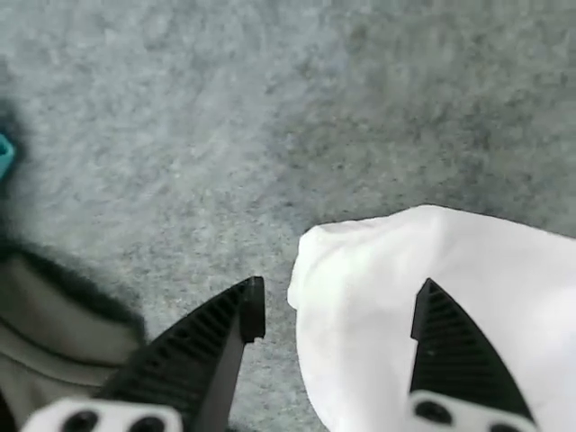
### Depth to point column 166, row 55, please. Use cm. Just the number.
11.6

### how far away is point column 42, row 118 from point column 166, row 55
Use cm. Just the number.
4.4

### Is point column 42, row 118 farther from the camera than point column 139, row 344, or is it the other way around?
point column 139, row 344

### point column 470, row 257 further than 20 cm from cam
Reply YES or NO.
NO

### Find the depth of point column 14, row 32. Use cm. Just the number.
11.4

